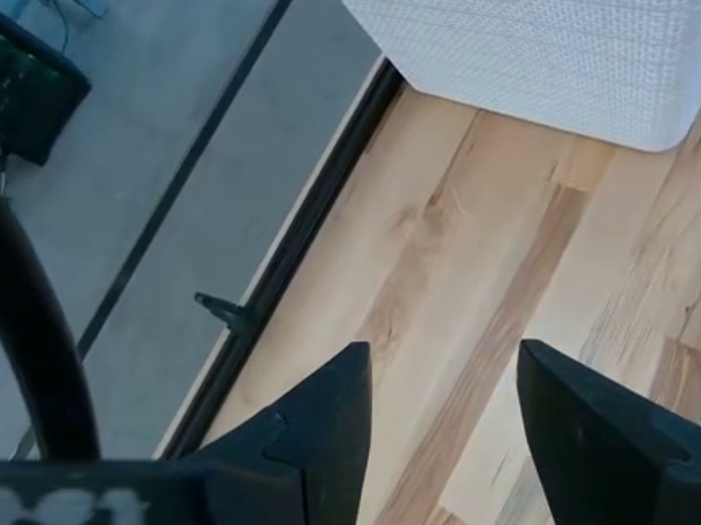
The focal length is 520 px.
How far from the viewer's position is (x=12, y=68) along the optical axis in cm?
233.5

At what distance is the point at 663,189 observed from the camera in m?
0.38

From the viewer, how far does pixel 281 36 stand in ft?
6.69

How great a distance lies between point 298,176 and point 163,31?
121.4 centimetres

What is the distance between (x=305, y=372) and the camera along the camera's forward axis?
1.558 ft

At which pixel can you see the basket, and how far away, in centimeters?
(576, 44), 31.0 centimeters

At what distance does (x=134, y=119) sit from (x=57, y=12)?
0.96 m

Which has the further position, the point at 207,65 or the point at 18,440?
the point at 207,65

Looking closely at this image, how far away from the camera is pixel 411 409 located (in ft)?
1.36

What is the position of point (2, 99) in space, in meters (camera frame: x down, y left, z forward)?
(-0.685, 1.452, 2.342)

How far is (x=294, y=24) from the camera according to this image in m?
2.03

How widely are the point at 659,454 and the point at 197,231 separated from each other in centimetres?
192.0

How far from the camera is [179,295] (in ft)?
5.99

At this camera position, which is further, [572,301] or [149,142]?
[149,142]

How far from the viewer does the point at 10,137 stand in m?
2.40

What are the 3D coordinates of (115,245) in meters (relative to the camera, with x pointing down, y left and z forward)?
(-0.063, 0.889, 2.080)

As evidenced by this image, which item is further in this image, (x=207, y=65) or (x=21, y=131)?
(x=21, y=131)

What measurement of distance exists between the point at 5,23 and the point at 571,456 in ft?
9.24
